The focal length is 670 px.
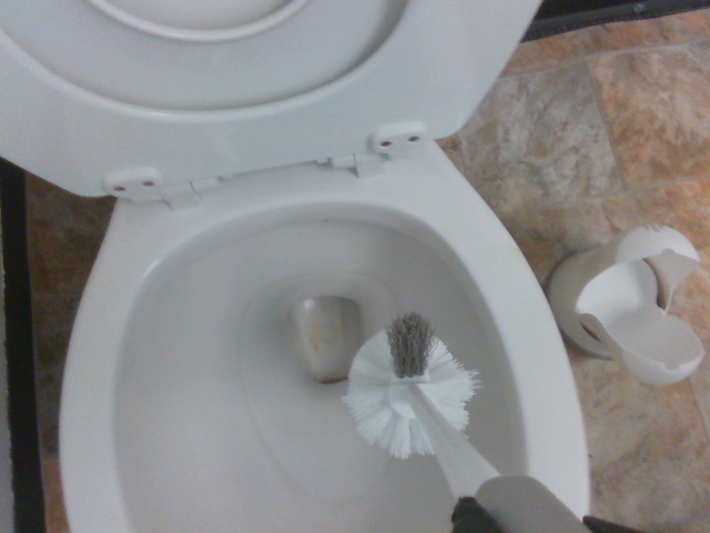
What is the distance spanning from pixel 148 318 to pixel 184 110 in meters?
0.177

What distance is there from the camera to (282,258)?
61.5cm

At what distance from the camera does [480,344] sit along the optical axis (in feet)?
1.659

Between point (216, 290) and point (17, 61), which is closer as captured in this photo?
point (17, 61)

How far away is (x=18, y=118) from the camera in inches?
15.08

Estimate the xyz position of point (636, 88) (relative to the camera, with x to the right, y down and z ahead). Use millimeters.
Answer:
(390, -237, 949)

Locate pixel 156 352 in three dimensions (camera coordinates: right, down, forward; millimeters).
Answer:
(-158, 75, 534)

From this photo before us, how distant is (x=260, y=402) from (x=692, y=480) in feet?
1.683

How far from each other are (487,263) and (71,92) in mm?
293

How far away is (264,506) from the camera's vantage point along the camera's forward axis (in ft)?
1.916

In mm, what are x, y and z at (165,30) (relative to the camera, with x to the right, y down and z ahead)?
(-99, -118, 353)

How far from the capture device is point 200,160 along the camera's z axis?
0.441 m

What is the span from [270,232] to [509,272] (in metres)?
0.204

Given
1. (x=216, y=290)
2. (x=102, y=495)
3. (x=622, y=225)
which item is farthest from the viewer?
(x=622, y=225)

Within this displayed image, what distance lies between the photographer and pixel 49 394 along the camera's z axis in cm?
83.7

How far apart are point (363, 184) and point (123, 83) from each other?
7.46 inches

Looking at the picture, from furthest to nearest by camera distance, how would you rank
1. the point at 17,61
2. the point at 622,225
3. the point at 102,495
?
the point at 622,225 > the point at 102,495 > the point at 17,61

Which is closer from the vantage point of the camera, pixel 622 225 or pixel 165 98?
pixel 165 98

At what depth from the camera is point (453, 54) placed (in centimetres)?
39.5

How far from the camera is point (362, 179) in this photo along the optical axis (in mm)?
508

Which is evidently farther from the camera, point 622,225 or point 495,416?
point 622,225

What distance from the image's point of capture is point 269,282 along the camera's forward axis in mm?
647

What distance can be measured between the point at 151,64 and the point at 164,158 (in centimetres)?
7.0
